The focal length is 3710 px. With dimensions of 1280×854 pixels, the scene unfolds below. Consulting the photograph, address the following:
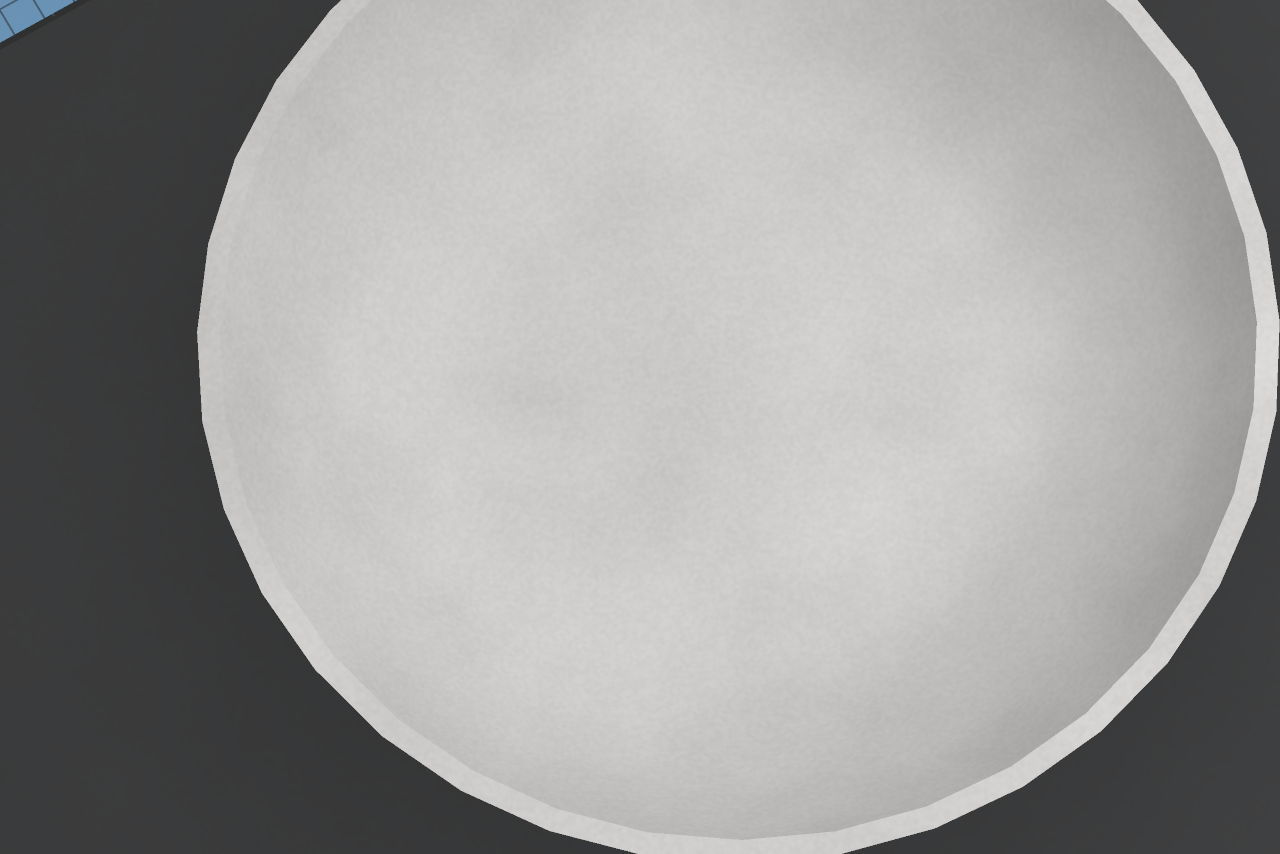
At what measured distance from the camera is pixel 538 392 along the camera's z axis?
0.514 m

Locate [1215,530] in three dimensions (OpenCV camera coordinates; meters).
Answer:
(0.075, 0.013, 0.483)

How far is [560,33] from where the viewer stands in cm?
52.1

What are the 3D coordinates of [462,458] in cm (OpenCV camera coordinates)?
(-2.4, 0.4, 51.1)

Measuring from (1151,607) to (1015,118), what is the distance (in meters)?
0.076

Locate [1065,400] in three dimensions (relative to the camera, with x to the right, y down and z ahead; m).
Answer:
(0.058, -0.004, 0.510)

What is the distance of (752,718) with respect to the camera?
496mm

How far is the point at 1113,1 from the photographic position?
50.4cm

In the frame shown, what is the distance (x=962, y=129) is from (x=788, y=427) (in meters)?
0.049

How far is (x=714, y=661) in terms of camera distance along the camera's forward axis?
0.502m

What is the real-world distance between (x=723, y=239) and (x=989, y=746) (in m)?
0.085

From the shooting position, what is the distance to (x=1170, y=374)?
0.501 metres

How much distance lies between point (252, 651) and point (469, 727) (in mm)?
40

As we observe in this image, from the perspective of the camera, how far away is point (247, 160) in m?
0.500

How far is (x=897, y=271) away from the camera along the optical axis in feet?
1.700

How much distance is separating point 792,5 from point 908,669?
0.316 feet

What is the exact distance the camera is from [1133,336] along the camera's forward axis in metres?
0.506
